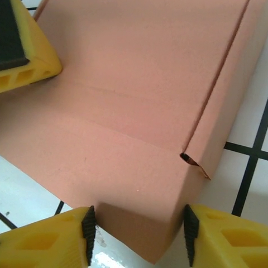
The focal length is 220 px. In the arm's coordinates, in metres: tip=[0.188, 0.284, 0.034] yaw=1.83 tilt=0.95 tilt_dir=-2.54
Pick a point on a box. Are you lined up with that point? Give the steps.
Box: pixel (135, 84)
Going straight down, the gripper lands at: (139, 217)
Offset right in the picture ≈ 0.006 m
Offset up in the picture ≈ 0.057 m
Picture right, in the arm's axes = (cos(yaw), sin(yaw)) = (cos(1.83), sin(1.83)) = (-0.256, 0.967)
Picture up, in the arm's axes = (-sin(yaw), cos(yaw)) = (-0.967, -0.256)
Move = offset right × picture right + offset up × picture up = 0.006 × (-0.256, 0.967) + 0.057 × (-0.967, -0.256) = (-0.057, -0.009) m
Target = tip + move = (0.188, 0.284) + (-0.057, -0.009) = (0.131, 0.275) m
Distance to move = √((-0.057)² + (-0.009)²) = 0.058 m
Lined up (within 0.02 m)? 0.058 ≥ 0.02, so no
